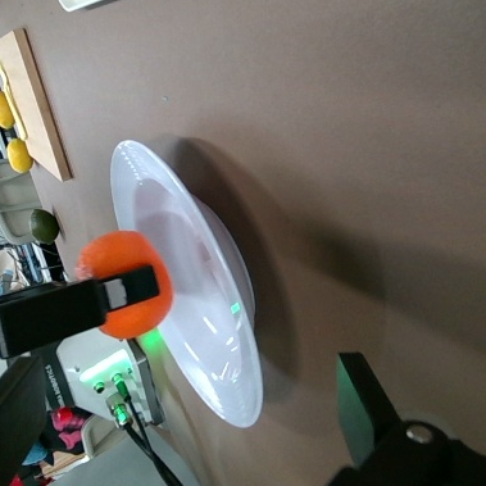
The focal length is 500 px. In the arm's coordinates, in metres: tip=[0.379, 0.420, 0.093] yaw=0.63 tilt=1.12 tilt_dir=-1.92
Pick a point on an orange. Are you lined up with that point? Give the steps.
Orange: at (127, 250)
Where the gripper would land if lowered straight down: (395, 254)
Offset right in the image ≈ -0.154 m
Offset up in the image ≈ -0.094 m
Image right, in the arm's axes = (cos(yaw), sin(yaw)) = (cos(0.63), sin(0.63)) = (0.808, 0.589)
Image up, in the arm's axes = (-sin(yaw), cos(yaw)) = (-0.589, 0.808)
Move = offset right × image right + offset up × image up = -0.154 × (0.808, 0.589) + (-0.094) × (-0.589, 0.808) = (-0.069, -0.167) m
New position = tip + move = (0.379, 0.420) + (-0.069, -0.167) = (0.310, 0.253) m
Length of the move = √((-0.069)² + (-0.167)²) = 0.181 m
Lined up (within 0.02 m)? 0.181 ≥ 0.02, so no
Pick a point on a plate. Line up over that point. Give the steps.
Plate: at (196, 294)
Where the gripper would land if lowered straight down: (395, 254)
Offset right in the image ≈ -0.159 m
Offset up in the image ≈ -0.175 m
Image right, in the arm's axes = (cos(yaw), sin(yaw)) = (cos(0.63), sin(0.63)) = (0.808, 0.589)
Image up, in the arm's axes = (-sin(yaw), cos(yaw)) = (-0.589, 0.808)
Move = offset right × image right + offset up × image up = -0.159 × (0.808, 0.589) + (-0.175) × (-0.589, 0.808) = (-0.025, -0.235) m
New position = tip + move = (0.379, 0.420) + (-0.025, -0.235) = (0.354, 0.185) m
Length of the move = √((-0.025)² + (-0.235)²) = 0.236 m
Lined up before moving (within 0.02 m)? 0.236 ≥ 0.02, so no
